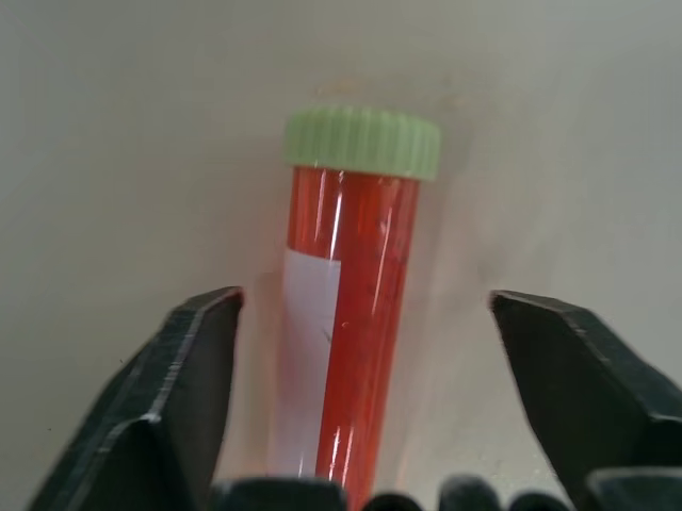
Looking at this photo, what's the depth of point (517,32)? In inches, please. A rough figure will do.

About 4 in from the camera.

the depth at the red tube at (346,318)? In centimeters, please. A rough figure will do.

It's roughly 9 cm from the lens.

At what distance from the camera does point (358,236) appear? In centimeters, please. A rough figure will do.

It's roughly 9 cm from the lens.

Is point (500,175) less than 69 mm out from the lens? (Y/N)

N

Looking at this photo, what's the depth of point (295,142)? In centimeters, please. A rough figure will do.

Somewhere near 9 cm.

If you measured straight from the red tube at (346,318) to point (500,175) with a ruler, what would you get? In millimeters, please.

Around 62 mm.

